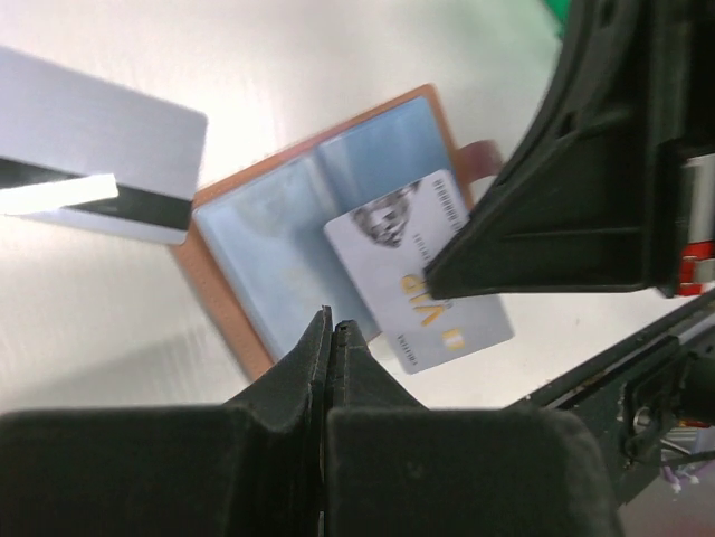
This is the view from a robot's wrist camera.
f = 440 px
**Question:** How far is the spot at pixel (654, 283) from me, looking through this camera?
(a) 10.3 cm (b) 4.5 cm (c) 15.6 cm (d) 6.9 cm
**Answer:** c

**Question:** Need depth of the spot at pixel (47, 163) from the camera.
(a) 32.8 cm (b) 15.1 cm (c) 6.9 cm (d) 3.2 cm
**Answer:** b

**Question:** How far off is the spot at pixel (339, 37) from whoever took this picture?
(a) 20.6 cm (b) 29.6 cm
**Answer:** a

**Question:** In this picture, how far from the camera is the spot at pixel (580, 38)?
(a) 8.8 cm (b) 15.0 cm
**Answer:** b

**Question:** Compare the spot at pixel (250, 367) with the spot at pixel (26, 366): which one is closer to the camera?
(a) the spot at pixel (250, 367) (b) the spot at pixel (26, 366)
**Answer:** b

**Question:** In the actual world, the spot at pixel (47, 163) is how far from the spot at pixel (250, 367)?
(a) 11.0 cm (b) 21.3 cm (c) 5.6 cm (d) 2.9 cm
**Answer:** a

